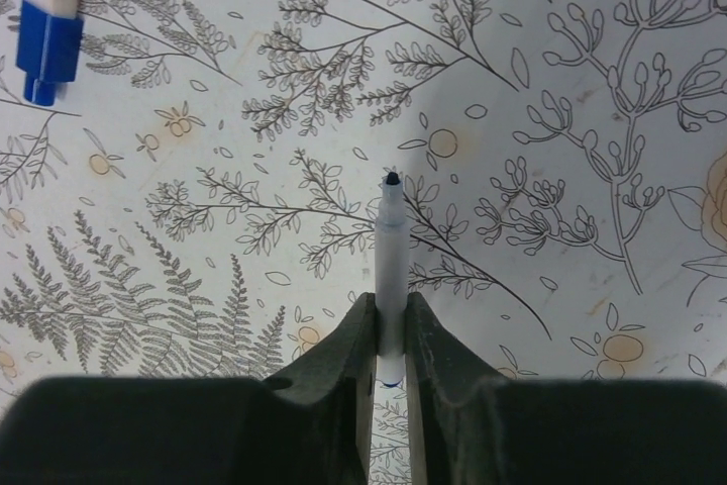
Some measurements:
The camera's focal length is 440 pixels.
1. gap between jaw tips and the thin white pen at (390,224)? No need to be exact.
4 cm.
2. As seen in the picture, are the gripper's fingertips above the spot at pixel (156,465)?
Yes.
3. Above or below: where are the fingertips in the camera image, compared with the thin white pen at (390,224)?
Below.
